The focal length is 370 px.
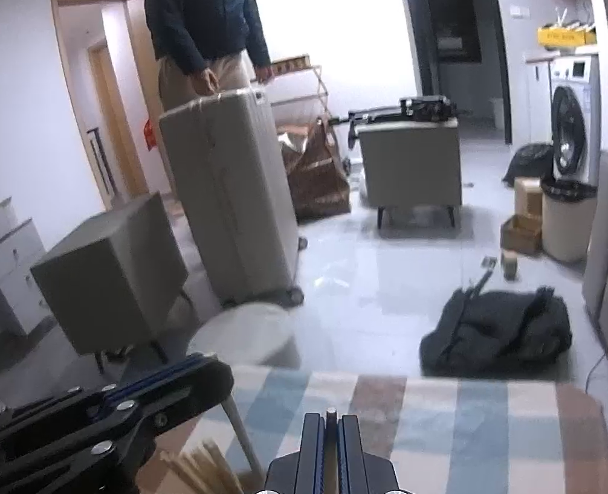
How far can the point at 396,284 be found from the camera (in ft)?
4.252

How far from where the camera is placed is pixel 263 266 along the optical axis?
4.074ft

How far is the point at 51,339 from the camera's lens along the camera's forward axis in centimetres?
151.5

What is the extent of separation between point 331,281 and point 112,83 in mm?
3536

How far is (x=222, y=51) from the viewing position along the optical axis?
132.6 centimetres

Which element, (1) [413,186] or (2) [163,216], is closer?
(2) [163,216]

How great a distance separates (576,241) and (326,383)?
3.960ft

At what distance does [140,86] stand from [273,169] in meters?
2.529

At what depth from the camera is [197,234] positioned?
3.905 feet

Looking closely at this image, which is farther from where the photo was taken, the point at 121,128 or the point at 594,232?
the point at 121,128

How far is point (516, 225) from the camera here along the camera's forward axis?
1.410 metres

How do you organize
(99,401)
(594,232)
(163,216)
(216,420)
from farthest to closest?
(163,216) > (594,232) > (216,420) > (99,401)

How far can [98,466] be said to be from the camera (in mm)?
76

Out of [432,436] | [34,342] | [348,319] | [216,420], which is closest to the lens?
[432,436]

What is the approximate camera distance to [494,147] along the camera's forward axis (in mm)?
3007

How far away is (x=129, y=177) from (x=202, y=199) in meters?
3.088

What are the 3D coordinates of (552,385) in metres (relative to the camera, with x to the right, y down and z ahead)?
(0.307, 0.156, 0.359)

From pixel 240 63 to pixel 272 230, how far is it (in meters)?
0.764

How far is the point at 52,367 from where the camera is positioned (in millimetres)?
1291

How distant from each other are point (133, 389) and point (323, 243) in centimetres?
161.3

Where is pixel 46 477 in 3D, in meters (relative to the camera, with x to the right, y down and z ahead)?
(-0.074, 0.057, 0.070)

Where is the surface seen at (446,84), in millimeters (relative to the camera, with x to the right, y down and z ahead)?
(1672, -2091, 4063)

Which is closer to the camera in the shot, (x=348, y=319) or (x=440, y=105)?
(x=348, y=319)
